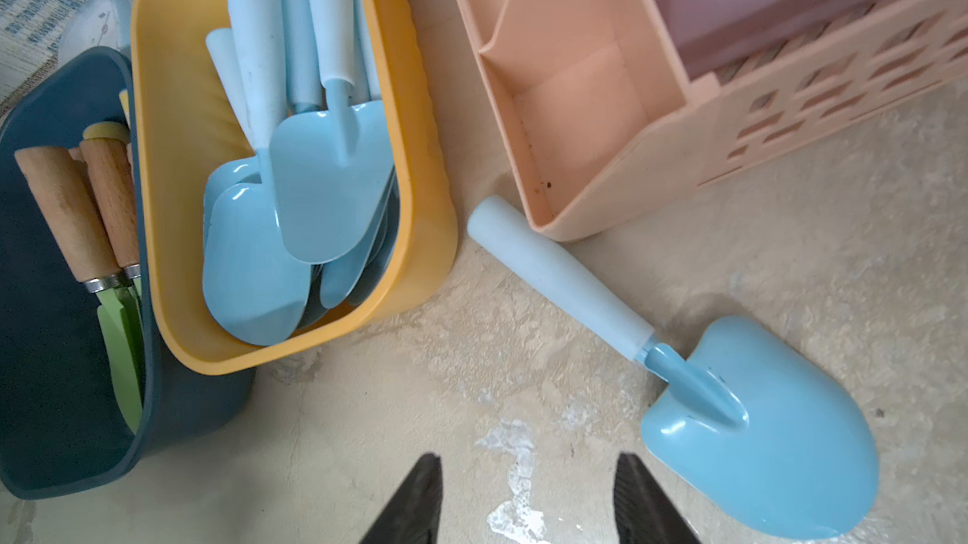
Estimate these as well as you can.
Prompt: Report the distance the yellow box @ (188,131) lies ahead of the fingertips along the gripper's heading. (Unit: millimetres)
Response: Close to 189 mm.

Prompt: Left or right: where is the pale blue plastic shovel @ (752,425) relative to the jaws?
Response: Confirmed: right.

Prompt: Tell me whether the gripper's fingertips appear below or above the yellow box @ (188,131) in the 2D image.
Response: In the 2D image, the gripper's fingertips are below the yellow box @ (188,131).

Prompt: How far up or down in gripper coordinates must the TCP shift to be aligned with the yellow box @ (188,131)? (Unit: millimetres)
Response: The gripper's vertical error to the yellow box @ (188,131), expressed in its own frame, is 48 mm up.

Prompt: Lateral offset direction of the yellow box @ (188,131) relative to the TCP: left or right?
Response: From what I can see, left.

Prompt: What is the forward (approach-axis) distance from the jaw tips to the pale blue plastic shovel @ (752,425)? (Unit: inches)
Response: Approx. 2.1 in.

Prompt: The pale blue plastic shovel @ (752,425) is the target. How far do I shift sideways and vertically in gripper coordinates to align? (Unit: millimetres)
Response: It's 90 mm to the right and 37 mm down.

